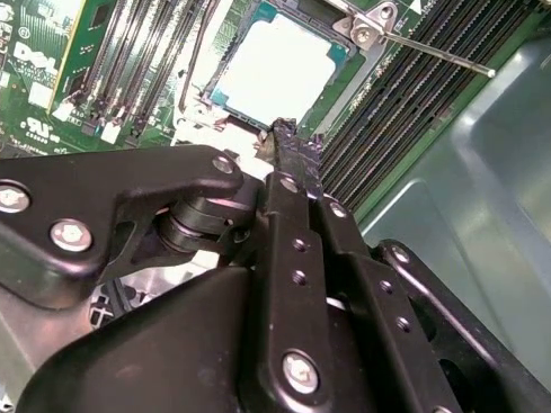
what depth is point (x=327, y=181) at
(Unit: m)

0.247 metres.

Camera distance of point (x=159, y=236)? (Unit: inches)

4.3 inches.

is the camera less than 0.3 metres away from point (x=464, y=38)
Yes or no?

Yes.

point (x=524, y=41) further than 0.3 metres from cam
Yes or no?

No.

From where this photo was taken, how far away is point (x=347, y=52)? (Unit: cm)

20.0 centimetres.

